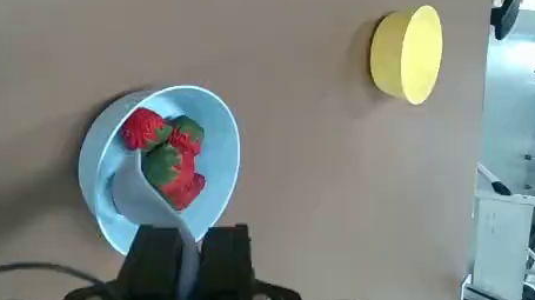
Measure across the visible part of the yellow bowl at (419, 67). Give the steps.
Real size ≈ 10.3 cm
Opposite edges: (406, 11), (406, 100)
Apparent size = 100 − 11 = 89 px
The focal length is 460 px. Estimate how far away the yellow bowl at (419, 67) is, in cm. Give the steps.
Distance = focal length × real size / apparent size = 460 × 10.3 / 89 = 53.2 cm
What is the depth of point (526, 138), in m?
4.86
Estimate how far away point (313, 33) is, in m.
0.46
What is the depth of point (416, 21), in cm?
56.3
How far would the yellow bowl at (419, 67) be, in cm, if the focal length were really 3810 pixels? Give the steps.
Distance = focal length × real size / apparent size = 3810 × 10.3 / 89 = 440.9 cm
